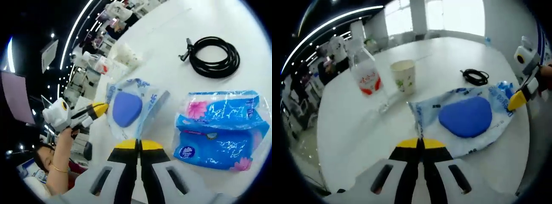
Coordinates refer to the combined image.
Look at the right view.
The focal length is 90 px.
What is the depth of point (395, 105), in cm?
21.8
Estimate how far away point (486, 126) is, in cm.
12.0
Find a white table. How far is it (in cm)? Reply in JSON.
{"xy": [356, 127], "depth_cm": 17.4}
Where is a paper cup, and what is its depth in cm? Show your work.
Position in the image: (404, 76)
Endpoints: (393, 79), (414, 76)
Size in pixels = sqrt((414 - 393)^2 + (79 - 76)^2) = 21 px
Physical size: about 5.0 cm
Depth = focal length * physical size / size in pixels = 90 * 5.0 / 21 = 21.4 cm
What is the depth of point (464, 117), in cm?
13.0
